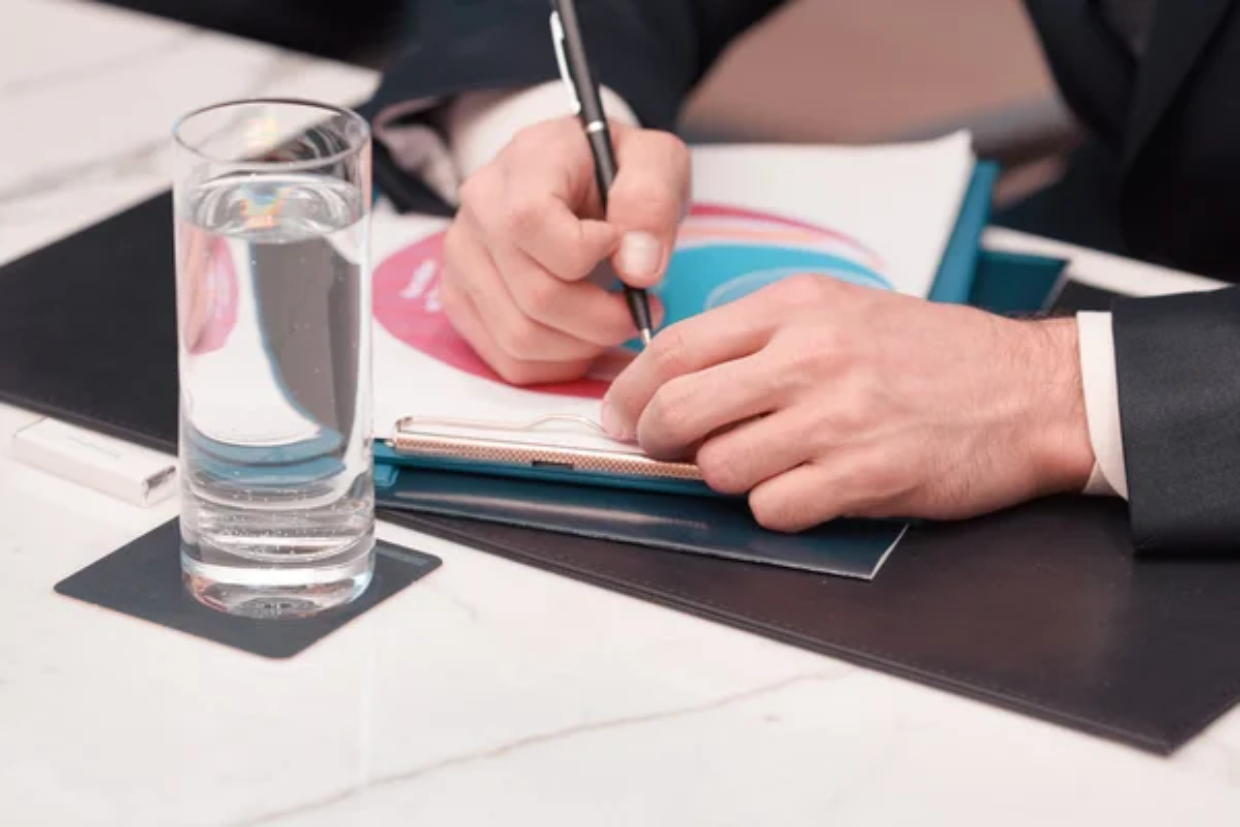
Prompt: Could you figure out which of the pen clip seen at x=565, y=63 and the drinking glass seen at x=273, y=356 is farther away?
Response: The pen clip, I'd say.

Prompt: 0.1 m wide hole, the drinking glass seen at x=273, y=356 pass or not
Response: Yes

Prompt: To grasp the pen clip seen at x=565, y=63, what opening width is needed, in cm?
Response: Somewhere near 0.3 cm.

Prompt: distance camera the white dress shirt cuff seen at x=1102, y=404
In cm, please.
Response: I'd say 91.1 cm.

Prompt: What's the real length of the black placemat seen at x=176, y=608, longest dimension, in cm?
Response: I'd say 12.1 cm.

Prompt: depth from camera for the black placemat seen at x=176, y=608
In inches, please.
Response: Close to 32.8 in.

